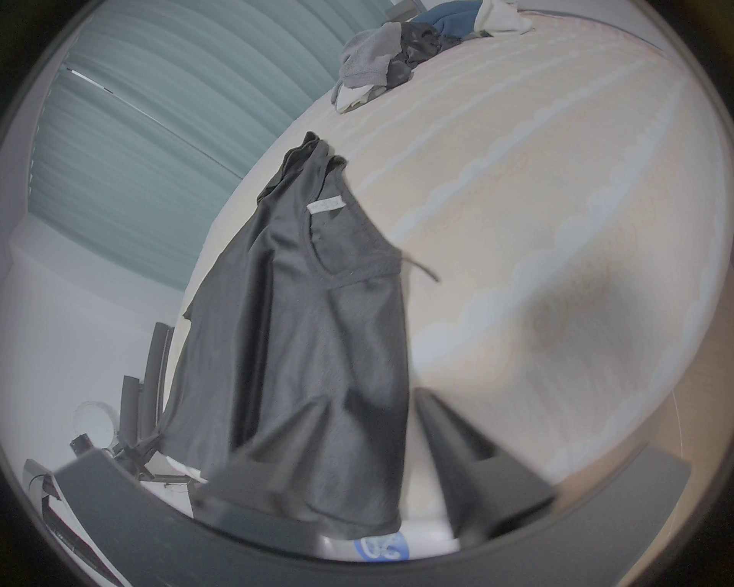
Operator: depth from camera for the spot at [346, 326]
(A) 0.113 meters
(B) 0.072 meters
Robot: (A)
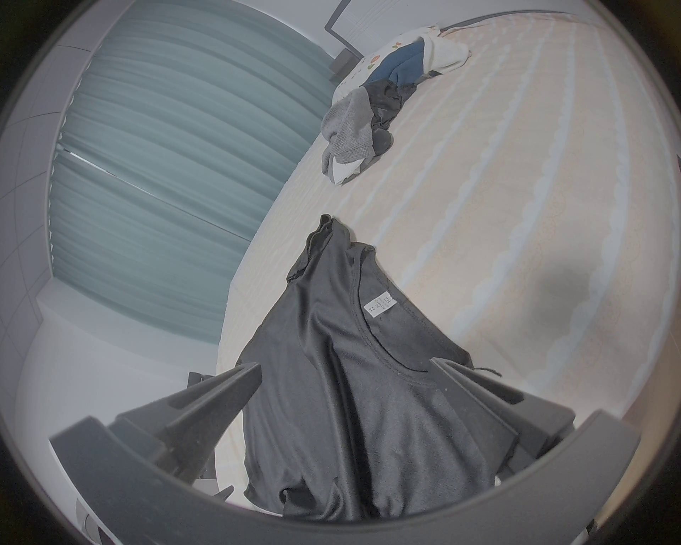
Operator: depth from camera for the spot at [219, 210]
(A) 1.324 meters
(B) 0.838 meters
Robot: (A)
